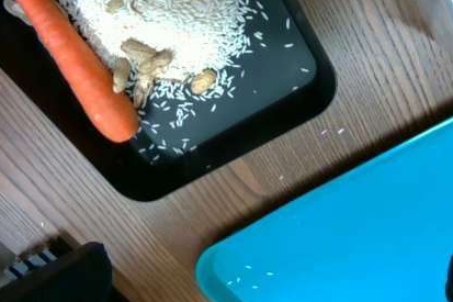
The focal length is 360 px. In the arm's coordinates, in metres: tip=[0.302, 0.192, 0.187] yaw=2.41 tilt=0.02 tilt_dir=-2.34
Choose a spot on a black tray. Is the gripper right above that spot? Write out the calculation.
Black tray: pixel (282, 94)
Spot straight below the gripper: (279, 71)
Gap right in the image ≈ 0.003 m
Gap up in the image ≈ -0.018 m
Image right, in the arm's axes = (cos(yaw), sin(yaw)) = (cos(2.41), sin(2.41)) = (-0.744, 0.668)
Image up, in the arm's axes = (-sin(yaw), cos(yaw)) = (-0.668, -0.744)
Move = gap right · image right + gap up · image up = 0.003 · (-0.744, 0.668) + (-0.018) · (-0.668, -0.744) = (0.010, 0.015) m
Goal = tip + move = (0.302, 0.192) + (0.010, 0.015) = (0.312, 0.207) m
Length of the move = √(0.010² + 0.015²) = 0.018 m
Lined up (within 0.02 m)? 0.018 < 0.02, so yes
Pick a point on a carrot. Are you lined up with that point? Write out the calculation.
Carrot: pixel (106, 105)
Spot straight below the gripper: (279, 71)
Gap right in the image ≈ -0.124 m
Gap up in the image ≈ -0.020 m
Image right, in the arm's axes = (cos(yaw), sin(yaw)) = (cos(2.41), sin(2.41)) = (-0.744, 0.668)
Image up, in the arm's axes = (-sin(yaw), cos(yaw)) = (-0.668, -0.744)
Move = gap right · image right + gap up · image up = -0.124 · (-0.744, 0.668) + (-0.020) · (-0.668, -0.744) = (0.106, -0.068) m
Goal = tip + move = (0.302, 0.192) + (0.106, -0.068) = (0.408, 0.124) m
Length of the move = √(0.106² + (-0.068)²) = 0.126 m
Lined up (within 0.02 m)? 0.126 ≥ 0.02, so no
